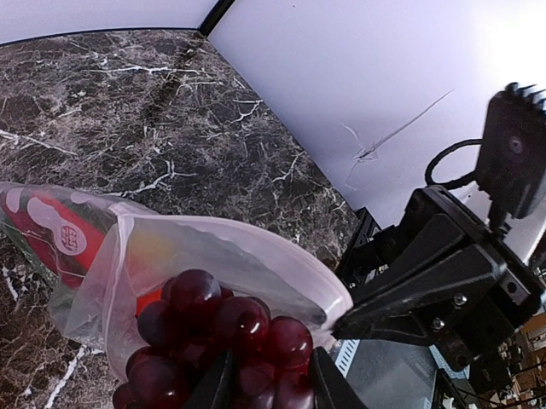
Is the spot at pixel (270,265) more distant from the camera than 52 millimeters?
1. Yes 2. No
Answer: 1
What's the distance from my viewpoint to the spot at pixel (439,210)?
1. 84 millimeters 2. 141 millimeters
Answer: 2
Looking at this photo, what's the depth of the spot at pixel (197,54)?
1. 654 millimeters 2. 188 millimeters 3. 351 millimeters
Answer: 1
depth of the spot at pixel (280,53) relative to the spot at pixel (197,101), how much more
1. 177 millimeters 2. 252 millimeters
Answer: 1
